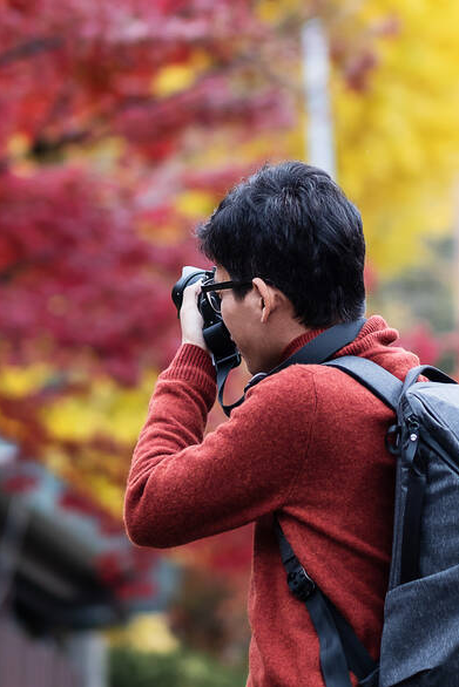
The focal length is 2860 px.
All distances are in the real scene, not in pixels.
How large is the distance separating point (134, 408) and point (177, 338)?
9750mm

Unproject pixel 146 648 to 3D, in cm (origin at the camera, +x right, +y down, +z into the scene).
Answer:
(-92, 335, 3146)

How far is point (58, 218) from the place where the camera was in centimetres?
1224

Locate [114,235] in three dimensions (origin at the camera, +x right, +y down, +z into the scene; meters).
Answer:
(-0.51, -0.48, 12.70)

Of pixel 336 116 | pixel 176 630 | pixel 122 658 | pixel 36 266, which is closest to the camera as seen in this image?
pixel 36 266

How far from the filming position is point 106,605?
1067 inches

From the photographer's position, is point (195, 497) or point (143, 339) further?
point (143, 339)

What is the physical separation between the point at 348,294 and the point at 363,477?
34 cm

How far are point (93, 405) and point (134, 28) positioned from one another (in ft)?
41.0

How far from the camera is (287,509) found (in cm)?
408

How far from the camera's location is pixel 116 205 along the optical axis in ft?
43.8

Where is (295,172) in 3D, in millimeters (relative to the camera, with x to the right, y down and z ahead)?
(96, -250, 4183)

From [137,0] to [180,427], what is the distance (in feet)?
27.3

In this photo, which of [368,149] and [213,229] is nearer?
[213,229]

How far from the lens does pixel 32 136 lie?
13675 millimetres

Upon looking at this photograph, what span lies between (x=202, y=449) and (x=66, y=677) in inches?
917

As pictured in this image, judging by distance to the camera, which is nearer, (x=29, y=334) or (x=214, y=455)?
(x=214, y=455)

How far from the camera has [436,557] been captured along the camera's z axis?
383 cm

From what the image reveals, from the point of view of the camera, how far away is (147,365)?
46.1ft

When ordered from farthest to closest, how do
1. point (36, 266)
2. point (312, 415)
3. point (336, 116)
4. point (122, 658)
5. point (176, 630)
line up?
1. point (176, 630)
2. point (122, 658)
3. point (336, 116)
4. point (36, 266)
5. point (312, 415)

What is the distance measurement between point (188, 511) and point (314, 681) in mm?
321

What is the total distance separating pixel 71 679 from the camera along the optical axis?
27358 mm

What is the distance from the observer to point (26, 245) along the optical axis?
12261mm
